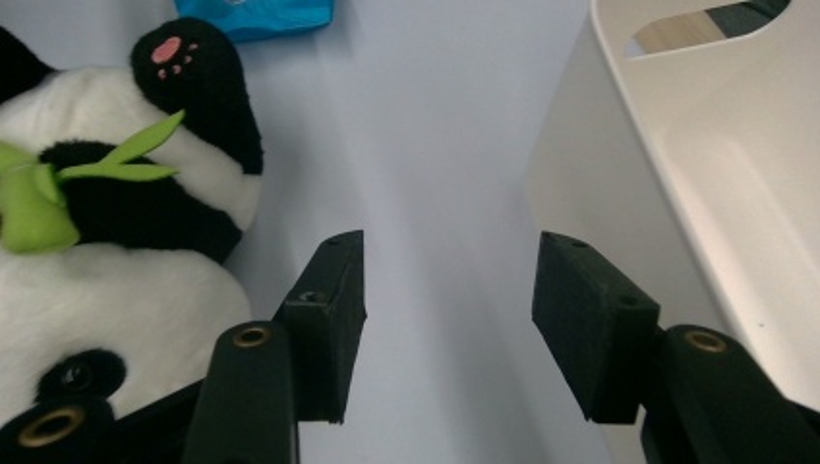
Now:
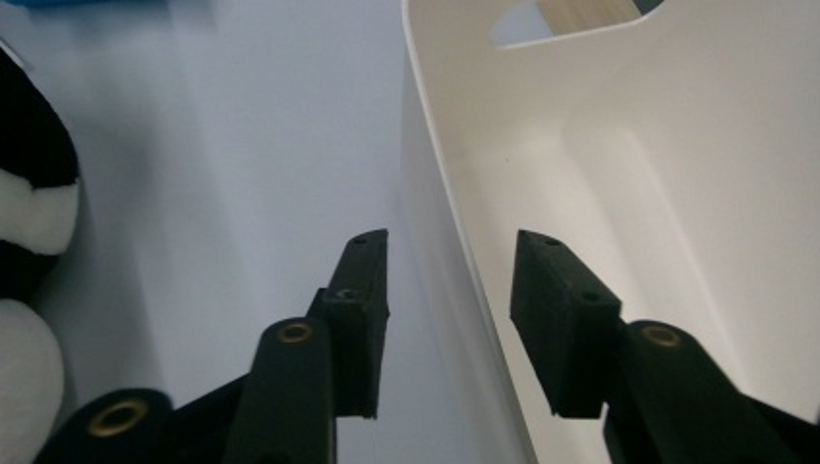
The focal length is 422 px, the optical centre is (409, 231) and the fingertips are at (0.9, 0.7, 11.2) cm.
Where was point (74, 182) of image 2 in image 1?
[261, 175]
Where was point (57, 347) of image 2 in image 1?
[246, 300]
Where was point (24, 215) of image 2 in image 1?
[237, 193]
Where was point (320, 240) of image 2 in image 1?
[444, 236]
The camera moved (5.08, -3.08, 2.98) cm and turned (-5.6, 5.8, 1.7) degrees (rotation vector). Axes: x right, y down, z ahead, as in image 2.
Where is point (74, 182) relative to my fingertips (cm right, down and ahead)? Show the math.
Same point in image 1: (261, 175)
Lens distortion: small
With the camera's turn undone = (261, 175) rotated by (5.6, -5.8, -1.7) degrees = (205, 134)
Disparity in x = 205 - 74 = 131 px
Pixels from centre = 205 - 409 = -204 px
Depth = (focal length × move right - pixels from centre × move ahead) / disparity = (422 × 5.08 - (-204) × 2.98) / 131 = (2143.76 - (-607.92)) / 131 = 2751.68 / 131 = 21.0 cm
Right of the camera ≈ -16.9 cm
Down from the camera ≈ -2.5 cm
From the fingertips = (right, down, depth) - fingertips = (-16.9, -2.5, 21.0) - (0.9, 0.7, 11.2) = (-17.8, -3.2, 9.8) cm
Is that point where the fingertips would close? no
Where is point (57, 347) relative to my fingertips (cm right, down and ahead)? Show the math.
Same point in image 1: (246, 300)
Lens distortion: small
With the camera's turn undone = (246, 300) rotated by (5.6, -5.8, -1.7) degrees = (199, 266)
Disparity in x = 199 - 57 = 142 px
Pixels from centre = 199 - 409 = -210 px
Depth = (focal length × move right - pixels from centre × move ahead) / disparity = (422 × 5.08 - (-210) × 2.98) / 142 = (2143.76 - (-625.8)) / 142 = 2769.56 / 142 = 19.5 cm
Right of the camera ≈ -16.5 cm
Down from the camera ≈ 5.4 cm
From the fingertips = (right, down, depth) - fingertips = (-16.5, 5.4, 19.5) - (0.9, 0.7, 11.2) = (-17.4, 4.7, 8.3) cm
Is that point where the fingertips would close? no
